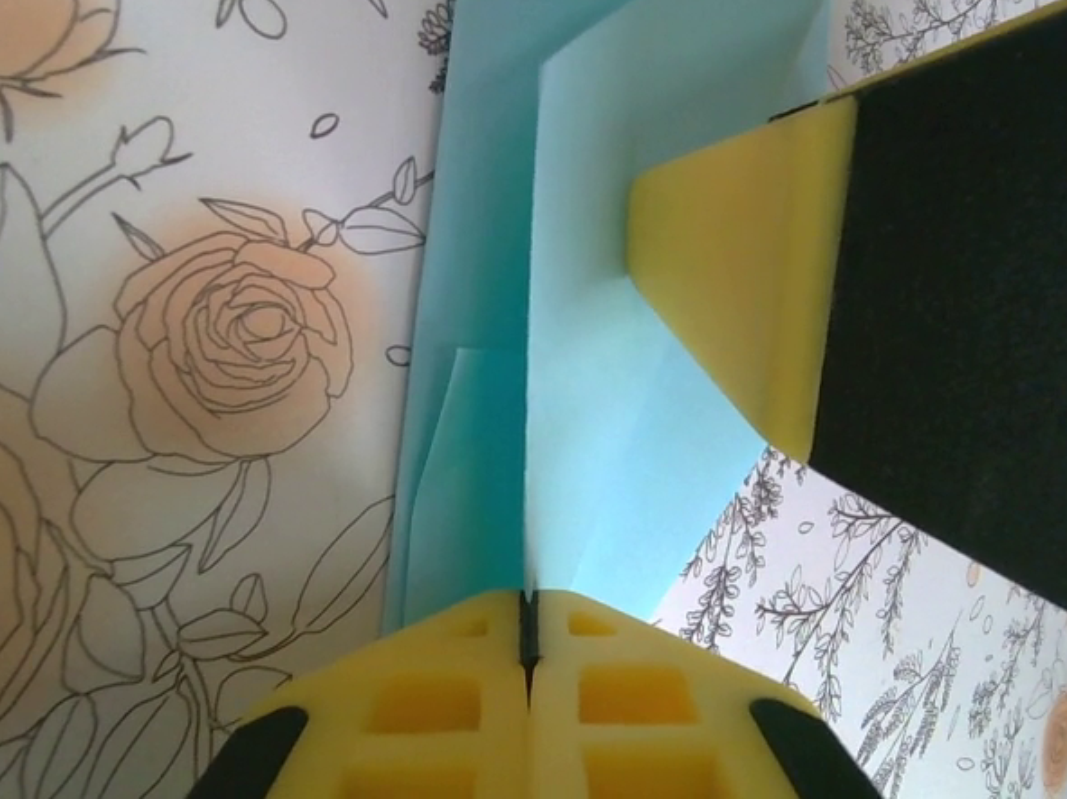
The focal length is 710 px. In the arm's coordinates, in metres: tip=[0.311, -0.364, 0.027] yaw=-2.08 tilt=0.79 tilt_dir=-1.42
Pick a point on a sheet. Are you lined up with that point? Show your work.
Sheet: pixel (948, 677)
Spot straight below the gripper: (483, 604)
Gap right in the picture: about 0.164 m
Gap up in the picture: about -0.058 m
Picture right, in the arm's axes = (cos(yaw), sin(yaw)) = (cos(-2.08), sin(-2.08)) = (-0.487, -0.873)
Picture up, in the arm's axes = (-sin(yaw), cos(yaw)) = (0.873, -0.487)
Move = gap right * picture right + gap up * picture up = 0.164 * (-0.487, -0.873) + (-0.058) * (0.873, -0.487) = (-0.131, -0.115) m
New position = tip + move = (0.311, -0.364) + (-0.131, -0.115) = (0.180, -0.479) m
Distance to move = sqrt((-0.131)^2 + (-0.115)^2) = 0.174 m
Lined up (within 0.02 m)? 0.174 >= 0.02, so no
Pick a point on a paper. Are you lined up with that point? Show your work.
Paper: pixel (181, 130)
Spot straight below the gripper: (483, 604)
Gap right in the picture: about -0.041 m
Gap up in the picture: about 0.061 m
Picture right, in the arm's axes = (cos(yaw), sin(yaw)) = (cos(-2.08), sin(-2.08)) = (-0.487, -0.873)
Picture up, in the arm's axes = (-sin(yaw), cos(yaw)) = (0.873, -0.487)
Move = gap right * picture right + gap up * picture up = -0.041 * (-0.487, -0.873) + 0.061 * (0.873, -0.487) = (0.073, 0.006) m
New position = tip + move = (0.311, -0.364) + (0.073, 0.006) = (0.384, -0.358) m
Distance to move = sqrt(0.073^2 + 0.006^2) = 0.073 m
Lined up (within 0.02 m)? 0.073 >= 0.02, so no
